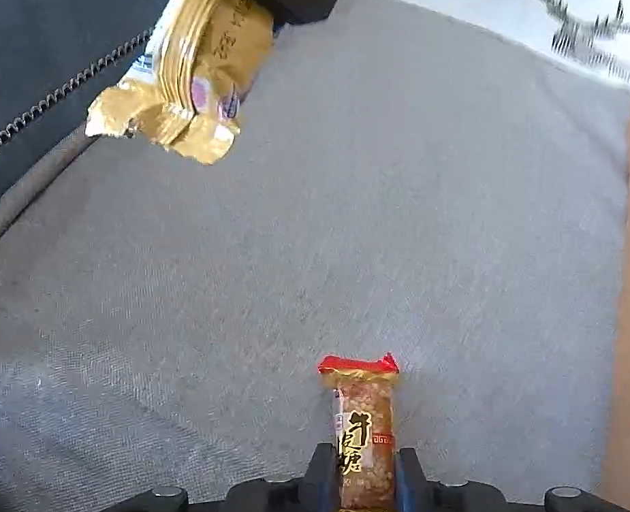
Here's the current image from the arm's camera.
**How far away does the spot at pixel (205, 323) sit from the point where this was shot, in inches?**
about 7.7 inches

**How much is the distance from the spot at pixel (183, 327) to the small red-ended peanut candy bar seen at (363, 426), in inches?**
about 3.4 inches

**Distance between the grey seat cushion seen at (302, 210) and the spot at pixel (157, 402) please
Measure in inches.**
about 4.4 inches

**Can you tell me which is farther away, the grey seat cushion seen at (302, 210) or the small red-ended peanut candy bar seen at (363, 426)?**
the grey seat cushion

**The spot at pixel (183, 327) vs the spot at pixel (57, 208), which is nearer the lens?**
the spot at pixel (183, 327)

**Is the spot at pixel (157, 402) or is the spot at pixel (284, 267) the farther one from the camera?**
the spot at pixel (284, 267)

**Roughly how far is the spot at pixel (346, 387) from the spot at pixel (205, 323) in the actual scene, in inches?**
about 2.5 inches

